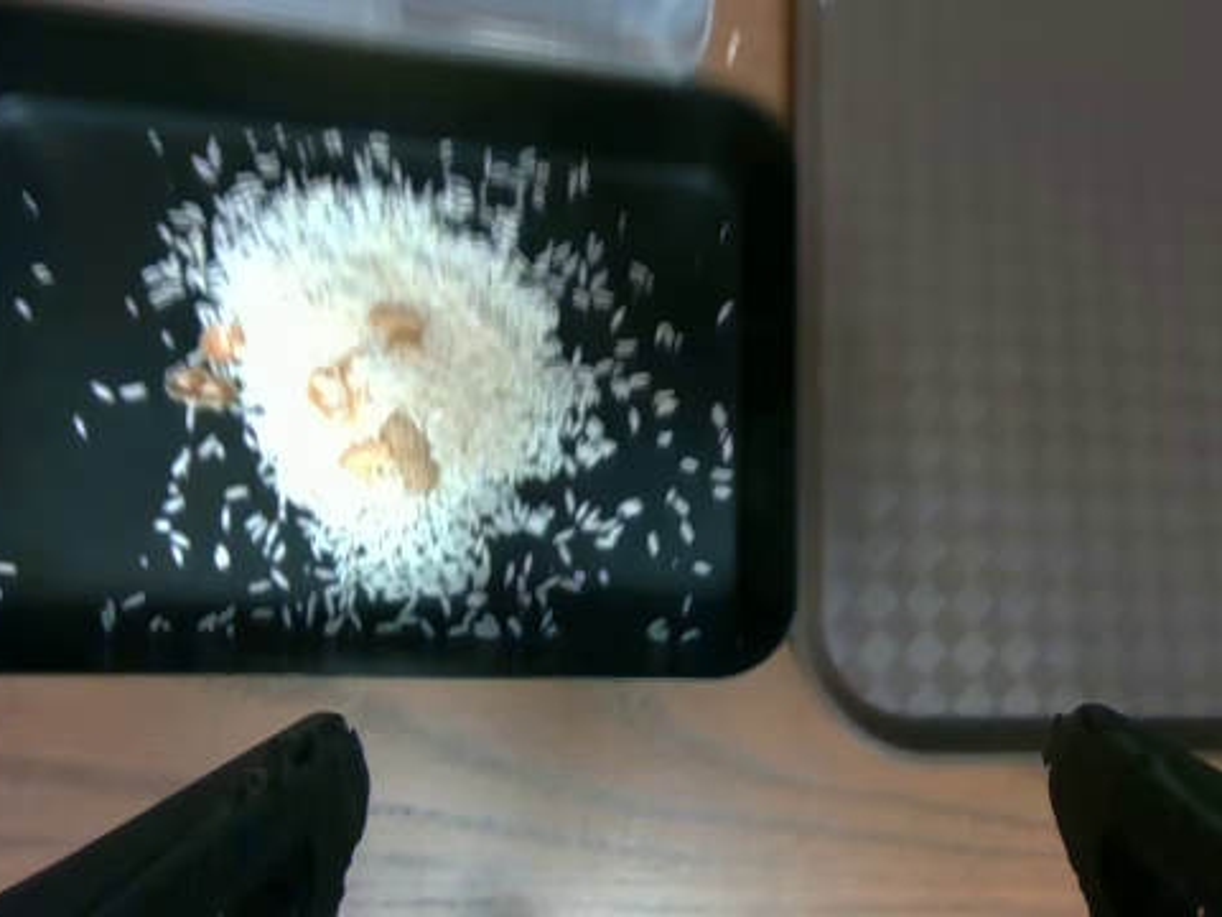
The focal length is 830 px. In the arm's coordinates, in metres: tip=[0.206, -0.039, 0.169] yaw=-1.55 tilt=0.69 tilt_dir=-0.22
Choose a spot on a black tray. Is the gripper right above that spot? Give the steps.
Black tray: pixel (29, 90)
Where the gripper would land: (592, 678)
Gap right in the picture ≈ -0.183 m
Gap up in the picture ≈ 0.179 m
Picture right, in the arm's axes = (cos(yaw), sin(yaw)) = (cos(-1.55), sin(-1.55)) = (0.021, -1.000)
Picture up, in the arm's axes = (-sin(yaw), cos(yaw)) = (1.000, 0.021)
Move = gap right · picture right + gap up · picture up = -0.183 · (0.021, -1.000) + 0.179 · (1.000, 0.021) = (0.175, 0.187) m
Goal = tip + move = (0.206, -0.039) + (0.175, 0.187) = (0.381, 0.148) m
Length of the move = √(0.175² + 0.187²) = 0.256 m
Lined up (within 0.02 m)? 0.256 ≥ 0.02, so no
